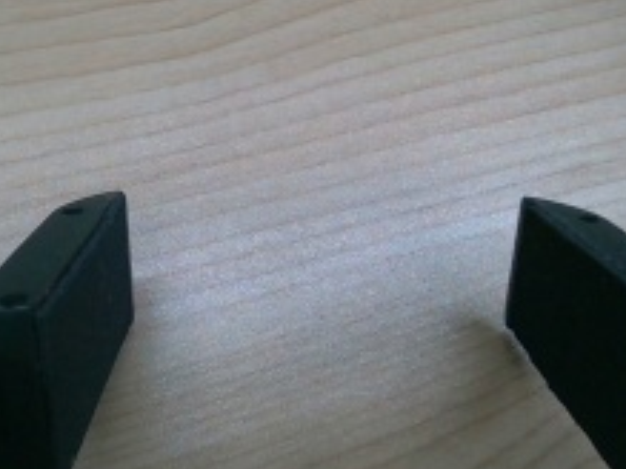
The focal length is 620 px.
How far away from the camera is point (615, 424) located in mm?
75

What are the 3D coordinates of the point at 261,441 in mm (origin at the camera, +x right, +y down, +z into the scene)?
(-8, 33, 101)

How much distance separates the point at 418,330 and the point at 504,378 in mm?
16

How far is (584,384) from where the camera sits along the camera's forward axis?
8.1cm

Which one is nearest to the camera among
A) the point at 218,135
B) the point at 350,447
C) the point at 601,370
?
the point at 601,370

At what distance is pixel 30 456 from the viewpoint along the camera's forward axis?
65mm

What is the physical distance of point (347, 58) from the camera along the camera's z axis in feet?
0.458

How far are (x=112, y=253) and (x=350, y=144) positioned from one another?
2.40 inches

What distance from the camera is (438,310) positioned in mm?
115

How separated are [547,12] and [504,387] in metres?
0.094

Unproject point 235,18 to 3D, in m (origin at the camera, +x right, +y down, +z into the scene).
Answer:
(-0.018, -0.050, 0.142)

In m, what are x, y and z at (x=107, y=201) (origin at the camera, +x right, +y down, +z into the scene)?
(-0.030, -0.005, 0.087)

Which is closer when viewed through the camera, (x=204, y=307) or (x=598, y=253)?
(x=598, y=253)

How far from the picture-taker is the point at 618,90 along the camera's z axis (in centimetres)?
14.4

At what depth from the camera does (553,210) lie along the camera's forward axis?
90mm

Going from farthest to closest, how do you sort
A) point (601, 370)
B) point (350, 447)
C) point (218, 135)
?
1. point (218, 135)
2. point (350, 447)
3. point (601, 370)

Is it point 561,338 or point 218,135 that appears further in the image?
point 218,135

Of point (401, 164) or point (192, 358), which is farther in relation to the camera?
point (401, 164)

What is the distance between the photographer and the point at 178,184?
12.0 cm

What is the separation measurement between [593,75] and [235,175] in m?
0.086

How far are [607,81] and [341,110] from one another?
62 millimetres

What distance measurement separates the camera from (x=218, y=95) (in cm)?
13.1
